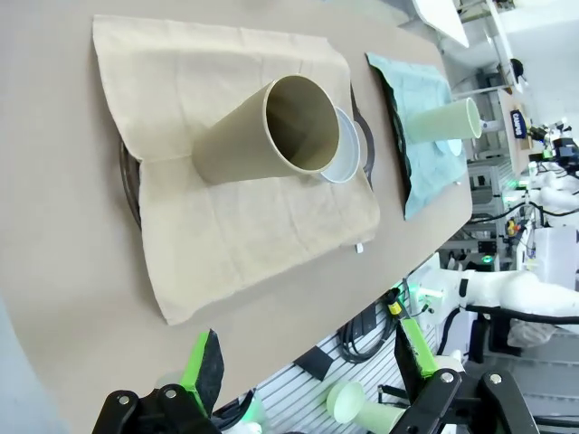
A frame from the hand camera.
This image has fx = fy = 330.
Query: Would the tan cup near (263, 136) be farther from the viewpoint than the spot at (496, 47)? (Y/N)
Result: N
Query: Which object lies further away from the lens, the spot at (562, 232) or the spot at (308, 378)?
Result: spot at (562, 232)
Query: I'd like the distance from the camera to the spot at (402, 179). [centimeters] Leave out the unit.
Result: 68.0
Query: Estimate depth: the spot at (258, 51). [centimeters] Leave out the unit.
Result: 42.3
